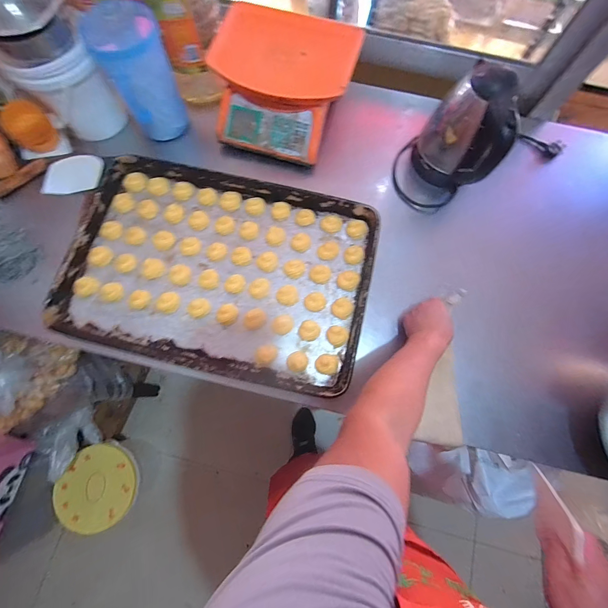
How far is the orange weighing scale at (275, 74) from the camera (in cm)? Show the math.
Edge pixels: (294, 12), (255, 153)
Physical size ≈ 32.0 cm
Size in the image = √((294 − 255)² + (153 − 12)²) = 146 px
Focal length ≈ 300 px
Distance from the camera = focal length × physical size ÷ size in the image = 300 × 32.0 ÷ 146 = 65.8 cm
